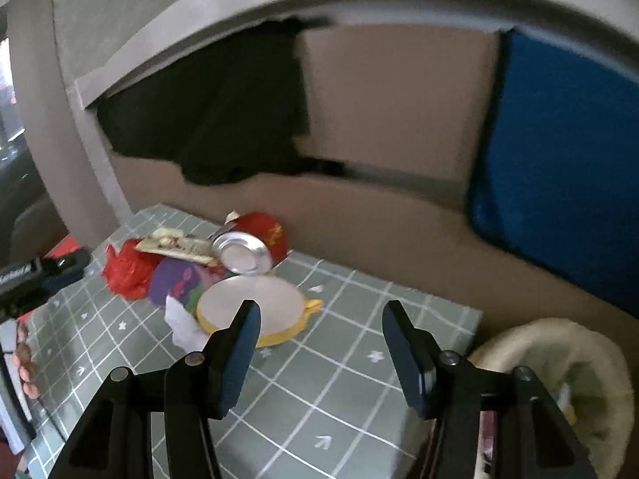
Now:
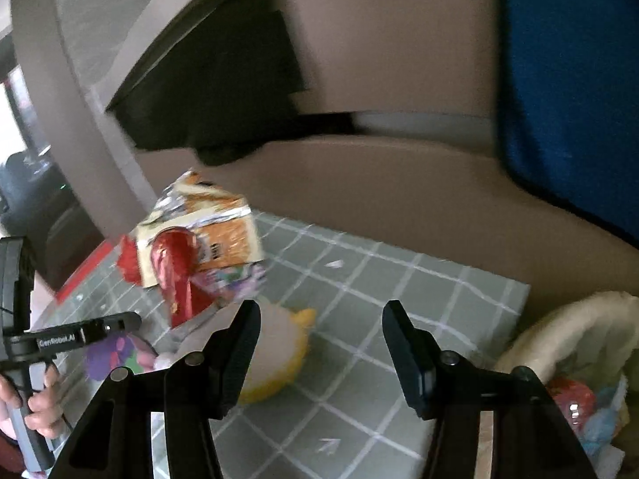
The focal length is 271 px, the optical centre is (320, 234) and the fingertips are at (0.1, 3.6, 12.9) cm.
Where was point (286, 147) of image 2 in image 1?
[278, 180]
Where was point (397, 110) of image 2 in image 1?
[385, 167]
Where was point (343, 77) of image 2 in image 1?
[343, 130]
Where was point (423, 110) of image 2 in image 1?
[407, 170]
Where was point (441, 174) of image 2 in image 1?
[415, 220]
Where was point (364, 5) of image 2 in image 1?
[376, 75]
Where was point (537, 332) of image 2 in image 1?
[488, 349]
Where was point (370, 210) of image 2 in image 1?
[349, 243]
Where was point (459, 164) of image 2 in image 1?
[431, 214]
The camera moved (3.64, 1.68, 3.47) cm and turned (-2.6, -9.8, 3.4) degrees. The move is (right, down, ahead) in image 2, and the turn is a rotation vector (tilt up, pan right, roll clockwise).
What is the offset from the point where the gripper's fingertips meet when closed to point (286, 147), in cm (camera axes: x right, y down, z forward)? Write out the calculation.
Match in image 1: (278, 180)
Lens distortion: small
With the camera's turn undone = (278, 180) rotated by (2.6, 9.8, -3.4) degrees = (321, 169)
Shift in x = 321 − 286 = 35 px
Pixels from centre = 321 − 320 = 1 px
Depth = (focal length × move right − pixels from centre × move ahead) ÷ shift = (271 × 3.64 − 1 × 3.47) ÷ 35 = (986.44 − 3.47) ÷ 35 = 982.97 ÷ 35 = 28.1 cm
Right of the camera ≈ -3.7 cm
Down from the camera ≈ -9.4 cm
Offset = (right, down, depth) − fingertips = (-3.7, -9.4, 28.1) − (0.1, 3.6, 12.9) = (-3.8, -13.0, 15.2) cm
Is that point where the fingertips would close? no
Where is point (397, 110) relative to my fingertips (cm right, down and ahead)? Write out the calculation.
Match in image 1: (385, 167)
Lens distortion: too large to triangulate
Depth by eye ≈ 17.9 cm
Right of the camera ≈ 5.7 cm
Down from the camera ≈ -9.1 cm
Offset = (right, down, depth) − fingertips = (5.7, -9.1, 17.9) − (0.1, 3.6, 12.9) = (5.6, -12.7, 5.0) cm
Is that point where the fingertips would close? no
